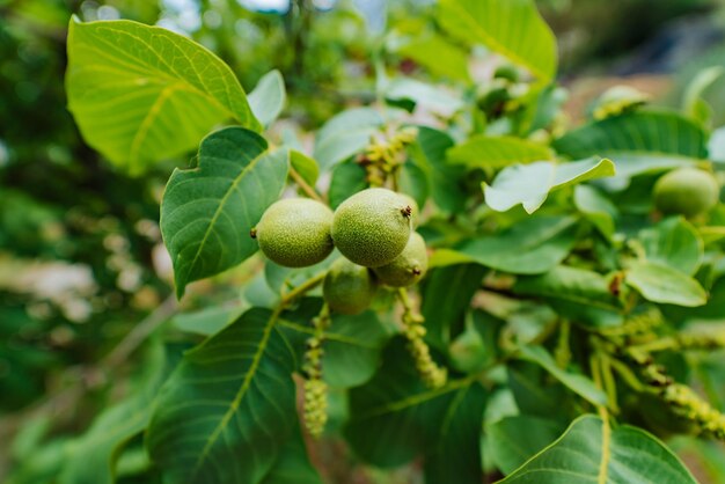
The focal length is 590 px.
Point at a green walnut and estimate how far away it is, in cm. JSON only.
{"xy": [372, 227], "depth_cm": 22.9}
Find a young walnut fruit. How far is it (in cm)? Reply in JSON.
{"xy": [295, 232], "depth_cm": 24.4}
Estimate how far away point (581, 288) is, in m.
0.303
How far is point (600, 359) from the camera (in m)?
0.331
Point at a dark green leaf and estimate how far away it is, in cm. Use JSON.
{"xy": [575, 294], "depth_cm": 30.4}
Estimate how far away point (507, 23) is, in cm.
38.7
